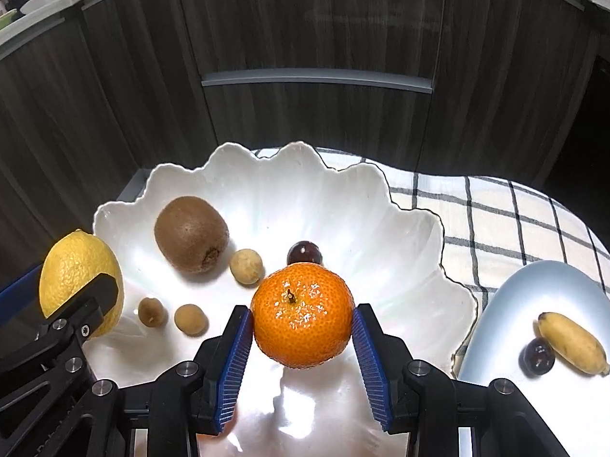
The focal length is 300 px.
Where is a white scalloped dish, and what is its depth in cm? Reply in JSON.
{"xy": [303, 455], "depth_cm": 14.8}
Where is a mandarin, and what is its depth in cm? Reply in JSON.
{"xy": [301, 306], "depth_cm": 11.4}
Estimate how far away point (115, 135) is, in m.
0.854
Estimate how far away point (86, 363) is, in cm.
7.1
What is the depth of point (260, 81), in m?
0.674
